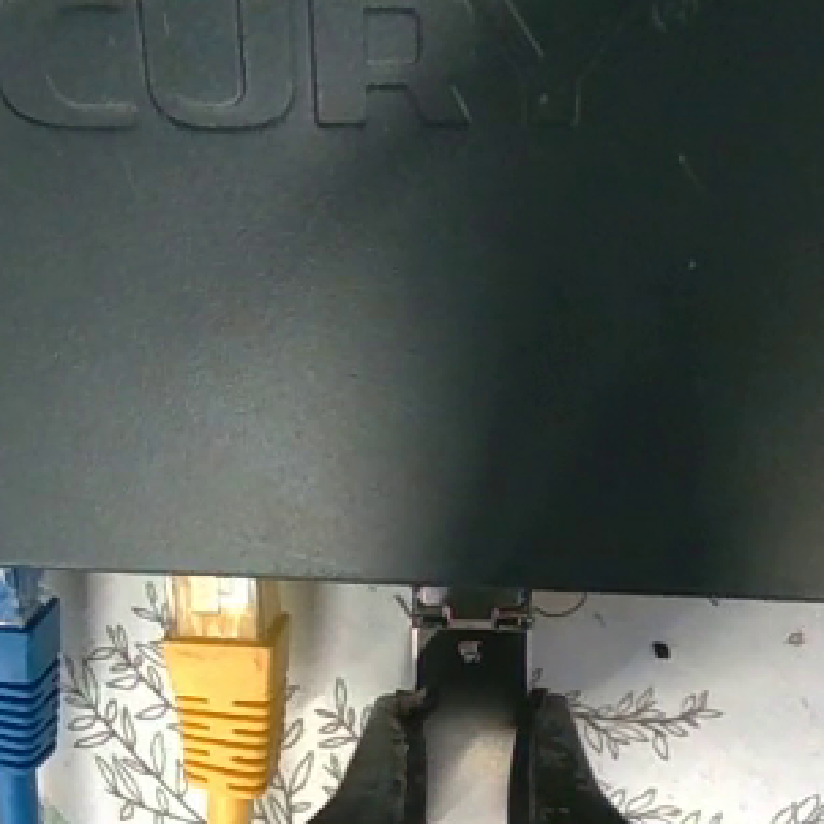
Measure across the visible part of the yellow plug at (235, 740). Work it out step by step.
True span ~ 1.2 cm
Edges: (181, 740), (279, 740)
Span in pixels = 279 - 181 = 98 px
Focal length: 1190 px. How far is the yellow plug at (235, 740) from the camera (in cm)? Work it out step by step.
Depth = focal length * true span / span in pixels = 1190 * 1.2 / 98 = 14.6 cm
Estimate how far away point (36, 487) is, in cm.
12.0
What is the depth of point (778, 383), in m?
0.107
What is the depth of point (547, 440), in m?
0.111
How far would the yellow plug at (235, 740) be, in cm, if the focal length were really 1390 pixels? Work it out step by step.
Depth = focal length * true span / span in pixels = 1390 * 1.2 / 98 = 17.0 cm
